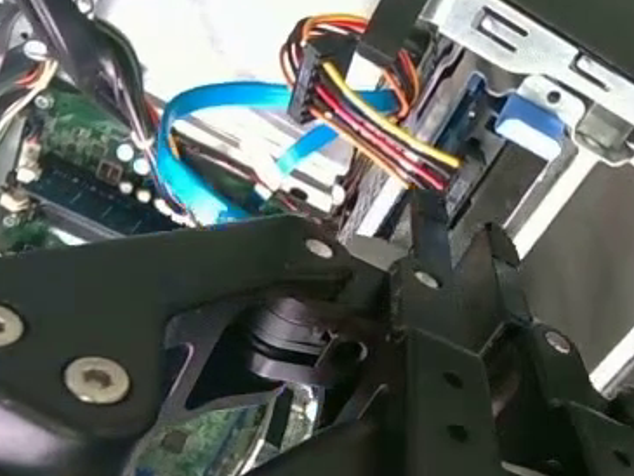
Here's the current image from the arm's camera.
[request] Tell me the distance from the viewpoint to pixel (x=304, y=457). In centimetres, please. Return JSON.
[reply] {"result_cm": 8.0}
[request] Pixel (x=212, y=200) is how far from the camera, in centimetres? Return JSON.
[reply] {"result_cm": 16.6}
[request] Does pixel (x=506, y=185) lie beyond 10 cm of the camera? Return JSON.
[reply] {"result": true}
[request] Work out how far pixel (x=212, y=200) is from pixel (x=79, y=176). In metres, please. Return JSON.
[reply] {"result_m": 0.215}
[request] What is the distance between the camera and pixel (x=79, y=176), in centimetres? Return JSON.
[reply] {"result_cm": 35.8}
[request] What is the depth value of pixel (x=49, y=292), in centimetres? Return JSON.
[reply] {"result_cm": 8.3}
